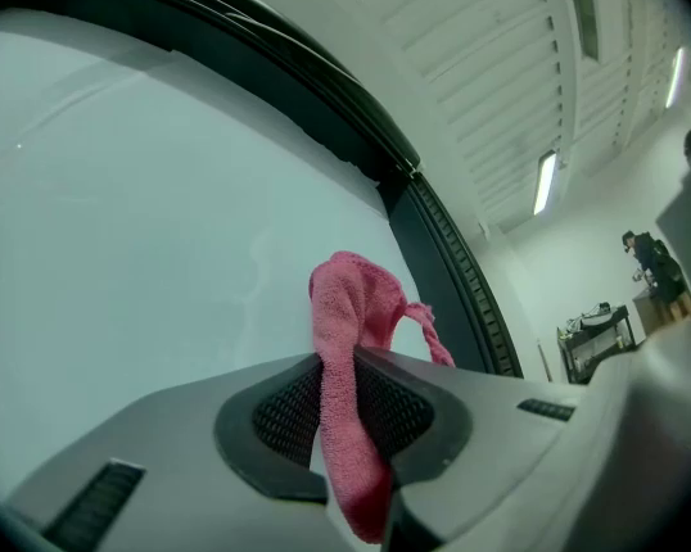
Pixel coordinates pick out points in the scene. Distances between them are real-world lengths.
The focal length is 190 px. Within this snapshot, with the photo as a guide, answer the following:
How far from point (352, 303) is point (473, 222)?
266.0cm

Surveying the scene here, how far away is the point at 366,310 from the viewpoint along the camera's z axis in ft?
0.394

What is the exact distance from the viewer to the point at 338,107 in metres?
0.217

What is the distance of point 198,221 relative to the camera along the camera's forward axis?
8.5cm

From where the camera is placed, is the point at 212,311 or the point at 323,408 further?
the point at 323,408

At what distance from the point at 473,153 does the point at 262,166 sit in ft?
6.648

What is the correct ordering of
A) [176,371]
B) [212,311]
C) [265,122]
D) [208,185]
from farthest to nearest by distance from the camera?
[265,122] > [208,185] > [212,311] > [176,371]

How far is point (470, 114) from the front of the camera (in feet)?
3.475

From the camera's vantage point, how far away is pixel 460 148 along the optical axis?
1330 millimetres

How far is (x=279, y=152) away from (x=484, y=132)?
76.98 inches

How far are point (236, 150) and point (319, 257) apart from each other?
4.49 inches

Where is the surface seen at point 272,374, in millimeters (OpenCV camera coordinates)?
(-32, 44, 79)

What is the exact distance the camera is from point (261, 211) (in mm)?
123

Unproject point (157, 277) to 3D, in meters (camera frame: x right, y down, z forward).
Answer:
(-0.079, 0.003, 0.062)

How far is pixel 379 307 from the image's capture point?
0.120m

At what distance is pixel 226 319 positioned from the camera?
0.262 ft

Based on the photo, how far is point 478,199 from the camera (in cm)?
184.2

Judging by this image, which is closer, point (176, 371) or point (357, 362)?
point (176, 371)

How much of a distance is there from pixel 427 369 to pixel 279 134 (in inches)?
10.45

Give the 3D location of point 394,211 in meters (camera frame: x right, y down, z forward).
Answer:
(0.091, -0.117, 0.335)

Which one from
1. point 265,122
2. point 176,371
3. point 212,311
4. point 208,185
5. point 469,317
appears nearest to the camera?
point 176,371

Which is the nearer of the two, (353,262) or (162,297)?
(162,297)

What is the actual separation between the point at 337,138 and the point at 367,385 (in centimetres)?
33.4
